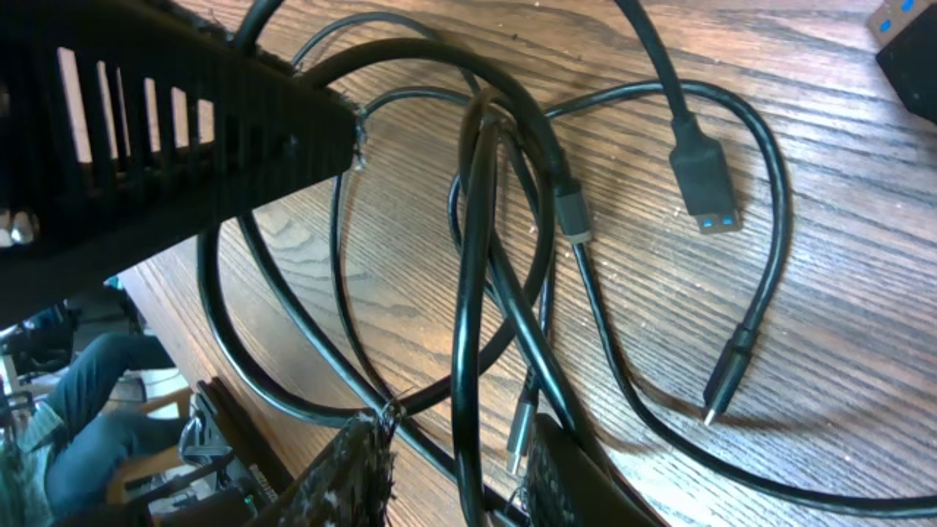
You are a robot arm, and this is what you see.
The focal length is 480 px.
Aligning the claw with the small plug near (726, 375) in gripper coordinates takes 8.6 cm right and 2.8 cm down.
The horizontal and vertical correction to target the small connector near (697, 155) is 6.8 cm right and 4.1 cm up.
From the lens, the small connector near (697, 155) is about 13.9 cm away.
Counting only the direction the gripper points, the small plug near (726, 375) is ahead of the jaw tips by 5.5 cm.
